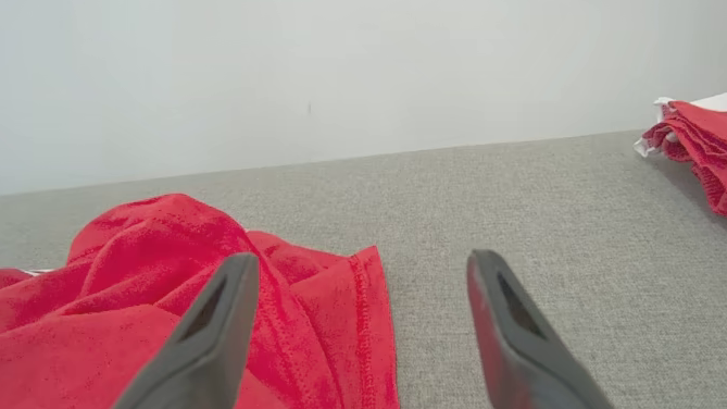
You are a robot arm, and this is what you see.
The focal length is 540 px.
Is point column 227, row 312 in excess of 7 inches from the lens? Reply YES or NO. NO
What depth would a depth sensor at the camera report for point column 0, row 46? 26.1 inches
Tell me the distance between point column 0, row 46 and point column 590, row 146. 26.8 inches
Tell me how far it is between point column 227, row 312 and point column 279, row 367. 5.1 inches
